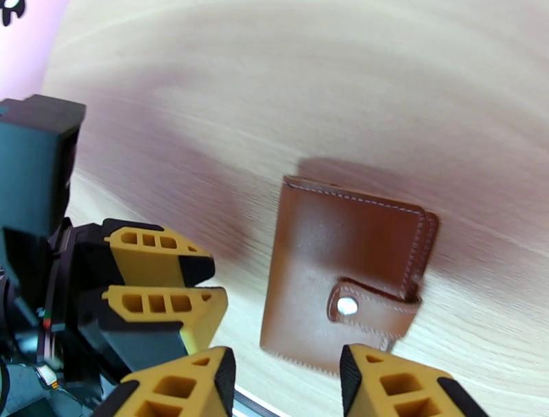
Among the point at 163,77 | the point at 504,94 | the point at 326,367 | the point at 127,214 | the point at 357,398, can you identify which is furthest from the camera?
the point at 127,214

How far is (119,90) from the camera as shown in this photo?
212mm

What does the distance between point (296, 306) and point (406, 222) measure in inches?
2.73

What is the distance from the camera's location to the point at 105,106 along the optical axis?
22.5 centimetres

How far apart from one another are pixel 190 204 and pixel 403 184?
13.5 cm

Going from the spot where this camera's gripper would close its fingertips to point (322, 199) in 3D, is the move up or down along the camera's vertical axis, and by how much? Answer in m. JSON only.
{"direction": "up", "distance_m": 0.056}

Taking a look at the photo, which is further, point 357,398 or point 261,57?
point 261,57

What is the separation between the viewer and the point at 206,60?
0.163 meters

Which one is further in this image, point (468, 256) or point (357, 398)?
point (468, 256)

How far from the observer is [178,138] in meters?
0.184

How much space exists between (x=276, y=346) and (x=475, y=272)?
0.380ft

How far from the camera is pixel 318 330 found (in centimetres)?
14.1

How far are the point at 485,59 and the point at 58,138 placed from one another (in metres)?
0.177

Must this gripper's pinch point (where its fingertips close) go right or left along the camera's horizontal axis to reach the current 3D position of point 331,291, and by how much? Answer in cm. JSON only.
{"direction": "right", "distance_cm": 1.9}

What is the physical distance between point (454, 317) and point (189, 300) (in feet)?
0.436

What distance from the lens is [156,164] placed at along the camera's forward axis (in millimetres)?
198

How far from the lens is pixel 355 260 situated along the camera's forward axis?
0.412 ft

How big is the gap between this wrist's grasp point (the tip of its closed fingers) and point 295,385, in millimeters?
112

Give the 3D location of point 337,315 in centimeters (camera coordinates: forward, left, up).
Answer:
(13.4, -2.5, -4.8)

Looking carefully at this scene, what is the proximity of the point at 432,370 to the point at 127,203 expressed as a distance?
0.813ft

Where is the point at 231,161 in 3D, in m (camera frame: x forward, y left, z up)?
(0.167, 0.032, 0.032)

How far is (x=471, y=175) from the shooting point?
11.1 cm

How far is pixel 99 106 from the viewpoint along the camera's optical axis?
0.231 m

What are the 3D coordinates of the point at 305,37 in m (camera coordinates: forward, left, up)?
(0.133, -0.011, 0.095)

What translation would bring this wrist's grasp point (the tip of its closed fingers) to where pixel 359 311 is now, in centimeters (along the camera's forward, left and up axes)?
(3.9, -3.3, 0.4)

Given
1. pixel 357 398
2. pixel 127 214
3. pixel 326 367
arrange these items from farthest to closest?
1. pixel 127 214
2. pixel 326 367
3. pixel 357 398
